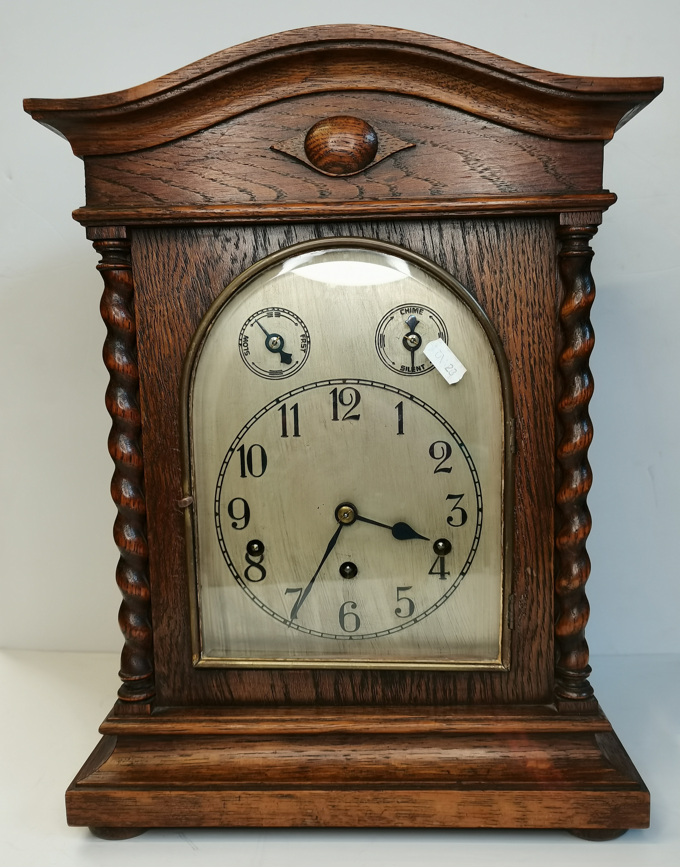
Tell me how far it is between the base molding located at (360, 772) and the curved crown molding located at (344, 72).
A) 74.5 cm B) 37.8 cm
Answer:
B)
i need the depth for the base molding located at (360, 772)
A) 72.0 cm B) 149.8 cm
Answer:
A)
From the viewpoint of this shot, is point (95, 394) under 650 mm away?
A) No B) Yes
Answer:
A)
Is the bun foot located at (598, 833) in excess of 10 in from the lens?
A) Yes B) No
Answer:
A)
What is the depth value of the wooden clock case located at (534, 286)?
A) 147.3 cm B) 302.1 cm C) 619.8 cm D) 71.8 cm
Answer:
D)
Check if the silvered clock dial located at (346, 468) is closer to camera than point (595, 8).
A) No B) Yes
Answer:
B)
